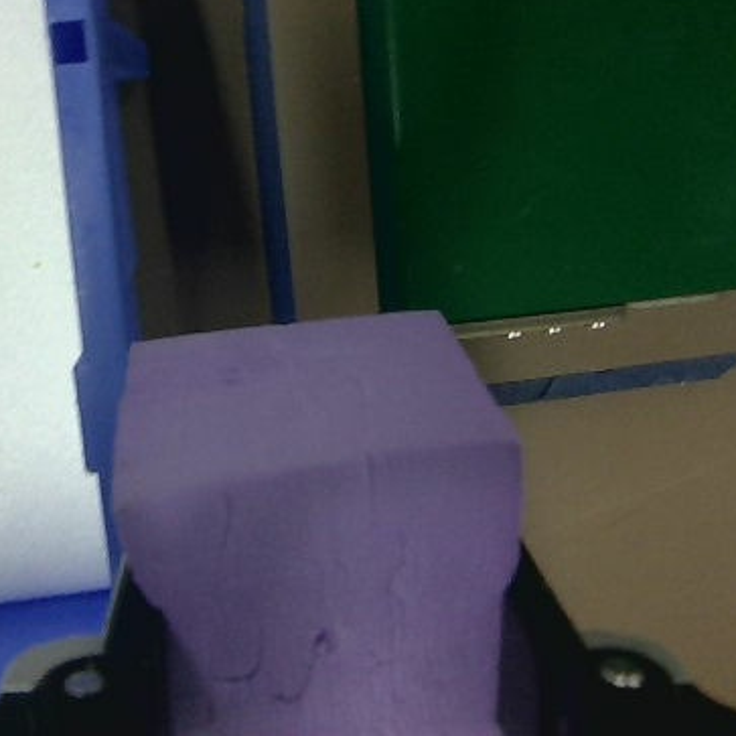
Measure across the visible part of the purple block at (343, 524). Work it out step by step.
True size ≈ 5.3 cm
Endpoints: (116, 524), (520, 524)
Apparent size = 520 - 116 = 404 px
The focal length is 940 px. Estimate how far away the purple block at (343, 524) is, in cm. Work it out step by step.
Depth = focal length · true size / apparent size = 940 · 5.3 / 404 = 12.3 cm
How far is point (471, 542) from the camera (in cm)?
12.4
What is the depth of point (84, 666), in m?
0.114
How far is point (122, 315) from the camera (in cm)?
24.8
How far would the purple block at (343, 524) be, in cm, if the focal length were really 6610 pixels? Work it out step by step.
Depth = focal length · true size / apparent size = 6610 · 5.3 / 404 = 86.7 cm
